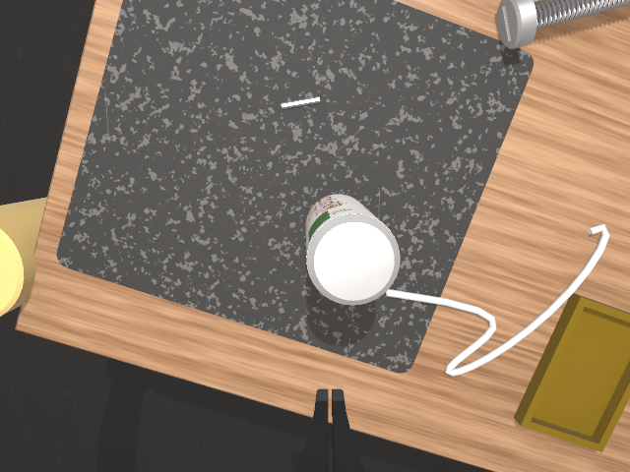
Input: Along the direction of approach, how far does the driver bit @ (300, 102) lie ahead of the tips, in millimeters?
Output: Approximately 258 mm.
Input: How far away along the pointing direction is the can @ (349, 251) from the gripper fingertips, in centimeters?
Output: About 13 cm along the axis.
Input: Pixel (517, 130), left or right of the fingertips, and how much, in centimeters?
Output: Looks like 15 cm right.
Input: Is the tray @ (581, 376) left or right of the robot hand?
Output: The tray @ (581, 376)? right.
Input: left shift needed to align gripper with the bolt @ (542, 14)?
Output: No.
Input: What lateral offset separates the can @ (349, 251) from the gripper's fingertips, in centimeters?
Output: About 1 cm right, I think.
